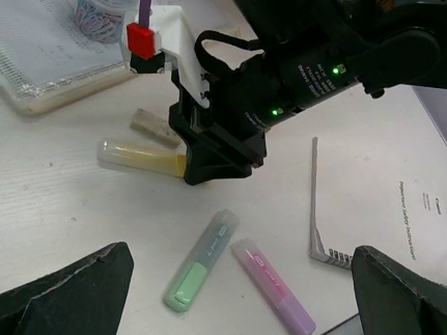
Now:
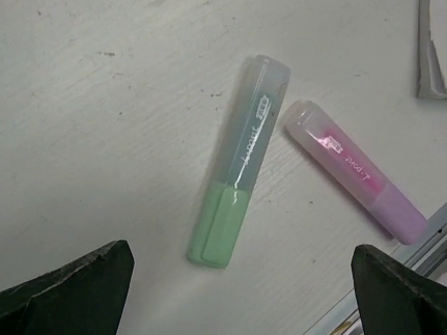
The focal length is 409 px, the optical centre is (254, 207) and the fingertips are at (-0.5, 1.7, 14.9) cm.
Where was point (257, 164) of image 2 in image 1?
[214, 259]
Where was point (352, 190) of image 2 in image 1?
[267, 291]
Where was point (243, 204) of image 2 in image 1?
[203, 276]
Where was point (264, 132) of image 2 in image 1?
[221, 243]
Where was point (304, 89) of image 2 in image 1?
[246, 234]
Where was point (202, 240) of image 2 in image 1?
[176, 287]
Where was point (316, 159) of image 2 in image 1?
[248, 269]
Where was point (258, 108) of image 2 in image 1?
[220, 230]
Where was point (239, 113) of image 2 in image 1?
[209, 232]
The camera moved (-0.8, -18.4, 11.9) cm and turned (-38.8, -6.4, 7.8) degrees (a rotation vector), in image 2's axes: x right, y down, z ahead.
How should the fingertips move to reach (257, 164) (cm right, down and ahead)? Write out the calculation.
Same point in image 1: (214, 259)
Lens distortion: small
Corrected for the turn = (214, 259) rotated by (38.8, 6.4, -7.8) degrees = (246, -40)
Shift in y = -40 - 164 = -204 px
Pixels from centre = -40 - 207 = -247 px
Depth = (focal length * move down - pixels from centre * move ahead) / shift = (409 * (-18.4) - (-247) * 11.9) / (-204) = (-7525.6 - (-2939.3)) / (-204) = -4586.3 / (-204) = 22.5 cm
Right of the camera = (x - centre x) * depth / focal length = (257 - 254) * 22.5 / 409 = 0.2 cm
Down from the camera = (y - centre y) * depth / focal length = (164 - 207) * 22.5 / 409 = -2.4 cm
Offset = (right, down, depth) - fingertips = (0.2, -2.4, 22.5) - (-0.5, 1.7, 14.9) = (0.7, -4.1, 7.6) cm
Between the fingers? no
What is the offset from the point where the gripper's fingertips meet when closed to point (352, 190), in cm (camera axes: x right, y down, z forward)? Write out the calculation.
Same point in image 1: (267, 291)
Lens distortion: small
Corrected for the turn = (267, 291) rotated by (38.8, 6.4, -7.8) degrees = (310, -10)
Shift in y = -10 - 190 = -200 px
Pixels from centre = -10 - 207 = -217 px
Depth = (focal length * move down - pixels from centre * move ahead) / shift = (409 * (-18.4) - (-217) * 11.9) / (-200) = (-7525.6 - (-2582.3)) / (-200) = -4943.3 / (-200) = 24.7 cm
Right of the camera = (x - centre x) * depth / focal length = (352 - 254) * 24.7 / 409 = 5.9 cm
Down from the camera = (y - centre y) * depth / focal length = (190 - 207) * 24.7 / 409 = -1.0 cm
Offset = (right, down, depth) - fingertips = (5.9, -1.0, 24.7) - (-0.5, 1.7, 14.9) = (6.4, -2.7, 9.8) cm
Between the fingers? no
